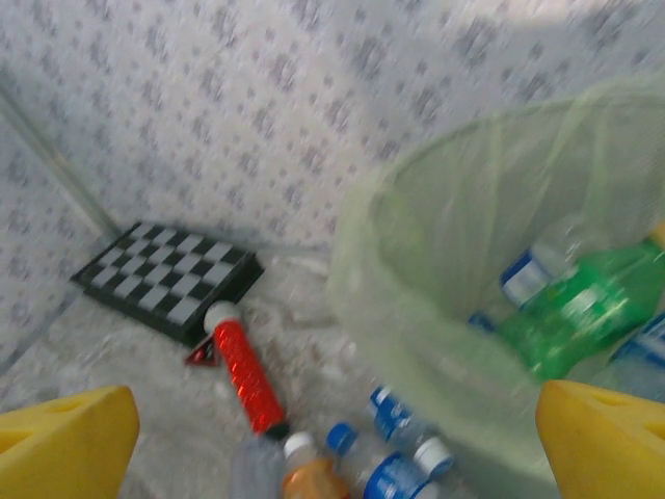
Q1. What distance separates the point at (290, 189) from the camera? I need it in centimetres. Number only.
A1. 65.3

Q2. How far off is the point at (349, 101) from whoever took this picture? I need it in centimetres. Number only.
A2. 51.0

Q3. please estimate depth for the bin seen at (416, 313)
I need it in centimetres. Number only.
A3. 18.3

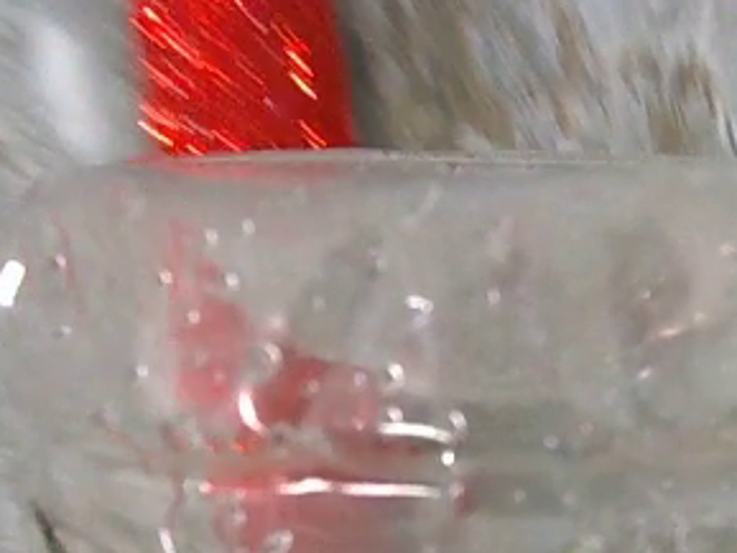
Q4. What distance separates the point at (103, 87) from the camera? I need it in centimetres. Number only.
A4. 23.9

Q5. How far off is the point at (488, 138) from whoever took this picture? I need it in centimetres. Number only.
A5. 22.1

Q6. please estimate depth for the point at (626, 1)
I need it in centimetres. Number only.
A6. 22.1

